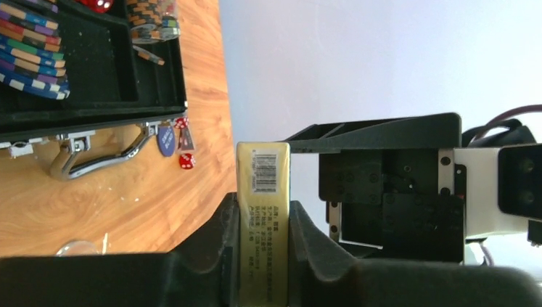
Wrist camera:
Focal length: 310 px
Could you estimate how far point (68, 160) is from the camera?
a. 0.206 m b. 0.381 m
a.
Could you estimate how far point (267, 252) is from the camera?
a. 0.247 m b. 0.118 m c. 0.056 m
b.
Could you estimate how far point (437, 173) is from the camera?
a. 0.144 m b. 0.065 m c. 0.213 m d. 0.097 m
c.
